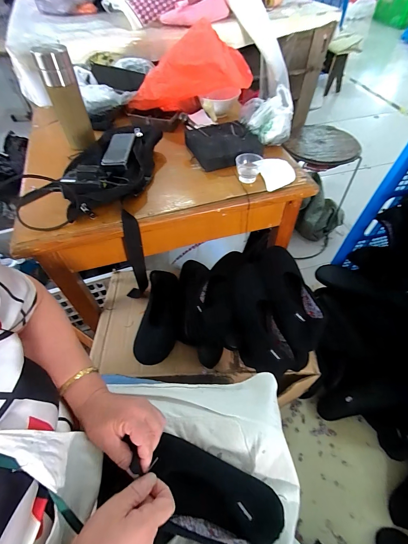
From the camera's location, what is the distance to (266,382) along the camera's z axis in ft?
1.536

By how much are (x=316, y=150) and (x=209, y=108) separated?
489 mm

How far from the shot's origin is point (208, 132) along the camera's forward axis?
675 millimetres

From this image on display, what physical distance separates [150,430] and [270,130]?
0.660 metres

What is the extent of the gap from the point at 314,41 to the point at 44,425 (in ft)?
4.353

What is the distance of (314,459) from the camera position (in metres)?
0.745

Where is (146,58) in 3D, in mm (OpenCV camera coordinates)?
(-164, -612, 794)

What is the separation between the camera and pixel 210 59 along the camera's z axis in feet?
2.142

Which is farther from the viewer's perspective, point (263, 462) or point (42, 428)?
point (263, 462)

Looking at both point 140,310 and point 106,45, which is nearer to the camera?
point 140,310

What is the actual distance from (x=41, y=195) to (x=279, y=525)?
0.688 metres

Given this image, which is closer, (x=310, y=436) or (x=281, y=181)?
(x=281, y=181)

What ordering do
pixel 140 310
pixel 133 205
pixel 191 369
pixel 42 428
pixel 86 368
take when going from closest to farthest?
pixel 42 428 < pixel 86 368 < pixel 133 205 < pixel 191 369 < pixel 140 310

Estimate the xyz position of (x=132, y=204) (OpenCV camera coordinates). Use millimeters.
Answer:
(-144, -135, 549)

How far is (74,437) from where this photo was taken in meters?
0.341

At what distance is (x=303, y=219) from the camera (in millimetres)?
1250

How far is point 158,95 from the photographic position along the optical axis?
28.81 inches

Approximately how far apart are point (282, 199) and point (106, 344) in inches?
21.77

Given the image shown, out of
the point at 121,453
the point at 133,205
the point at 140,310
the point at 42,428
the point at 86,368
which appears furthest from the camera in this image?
the point at 140,310

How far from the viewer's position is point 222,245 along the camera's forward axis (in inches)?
43.76

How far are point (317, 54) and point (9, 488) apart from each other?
1415 mm

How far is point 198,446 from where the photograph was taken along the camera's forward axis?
402 mm

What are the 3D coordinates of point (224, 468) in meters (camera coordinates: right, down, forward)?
(0.030, 0.288, 0.380)
